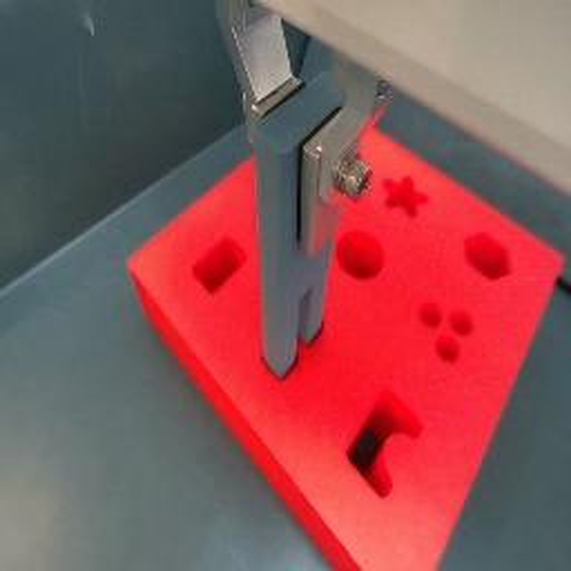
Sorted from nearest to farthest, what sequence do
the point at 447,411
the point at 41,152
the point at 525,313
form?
the point at 447,411 < the point at 525,313 < the point at 41,152

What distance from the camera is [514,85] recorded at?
0.061m

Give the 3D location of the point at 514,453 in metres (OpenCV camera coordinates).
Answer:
(0.161, 0.087, 0.236)

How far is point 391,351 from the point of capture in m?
0.214

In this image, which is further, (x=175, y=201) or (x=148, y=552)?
(x=175, y=201)

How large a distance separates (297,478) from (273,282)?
0.080 meters

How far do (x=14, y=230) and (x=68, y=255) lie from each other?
41 mm

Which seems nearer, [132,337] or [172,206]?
[132,337]

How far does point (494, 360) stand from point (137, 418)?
23.5 cm

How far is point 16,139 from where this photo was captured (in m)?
0.262

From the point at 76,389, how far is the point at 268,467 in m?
0.149

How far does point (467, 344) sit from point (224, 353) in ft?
0.498

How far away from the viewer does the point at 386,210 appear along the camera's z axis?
0.272 m

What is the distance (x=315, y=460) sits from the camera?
0.182 m

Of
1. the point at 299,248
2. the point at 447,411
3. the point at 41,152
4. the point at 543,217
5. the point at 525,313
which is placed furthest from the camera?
the point at 543,217

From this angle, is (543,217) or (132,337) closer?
(132,337)

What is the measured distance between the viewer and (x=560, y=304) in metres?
0.298

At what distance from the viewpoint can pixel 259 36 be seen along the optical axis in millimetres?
113

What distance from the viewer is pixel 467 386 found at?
20.4cm

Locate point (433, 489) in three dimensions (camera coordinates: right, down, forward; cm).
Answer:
(7.9, 7.9, 17.7)

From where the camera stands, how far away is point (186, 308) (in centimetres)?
22.4

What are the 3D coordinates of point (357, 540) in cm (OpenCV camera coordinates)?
(3.8, 9.2, 16.5)

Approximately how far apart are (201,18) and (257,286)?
22.5 centimetres
